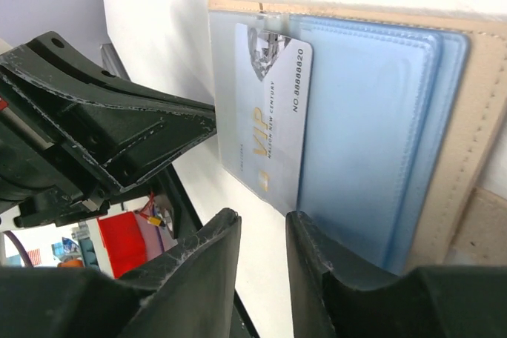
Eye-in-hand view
Is the thin pale card near [273, 55] left or right of the gripper, and by how much? Use centimeters.
0.5 cm right.

gripper pushed 3 cm where it points... still short of the thin pale card near [273, 55]?
1. No
2. Yes
2

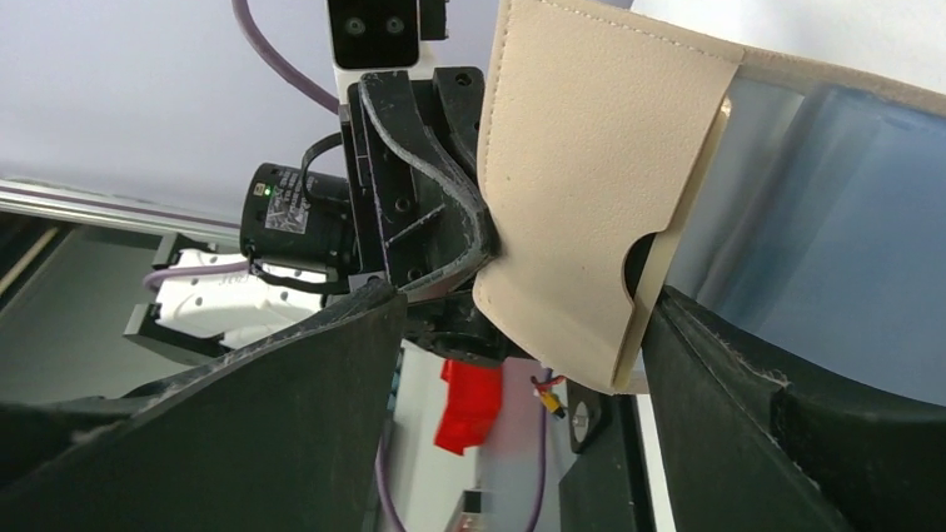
Is the tan wallet near [606, 107] left or right of the gripper, and by how much? Use centimeters.
1.9 cm right.

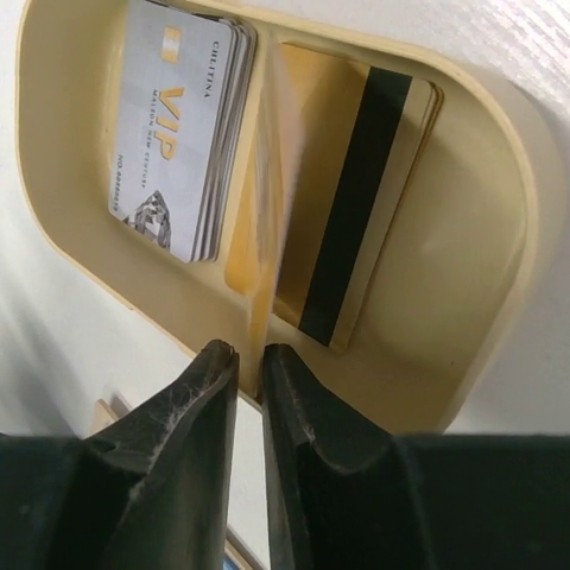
Is the pale credit card near [175, 68] left or right of the gripper, and by how much?
1. 2.6 cm left
2. 2.6 cm right
1

